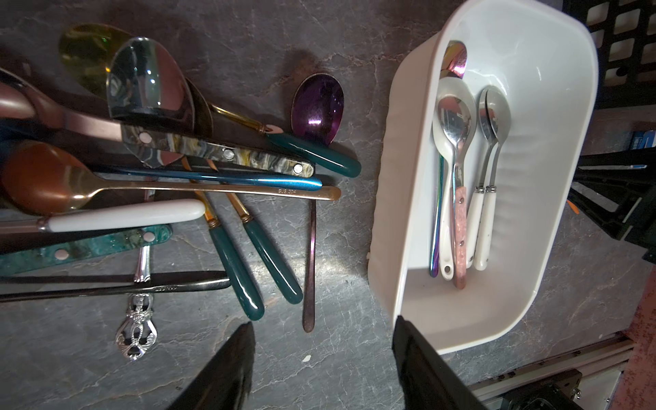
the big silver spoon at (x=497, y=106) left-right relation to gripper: right
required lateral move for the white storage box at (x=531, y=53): right
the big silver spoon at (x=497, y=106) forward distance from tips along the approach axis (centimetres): 18.0
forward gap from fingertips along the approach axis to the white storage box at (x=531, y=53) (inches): 6.4
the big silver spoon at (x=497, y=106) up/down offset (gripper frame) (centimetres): up 6.6
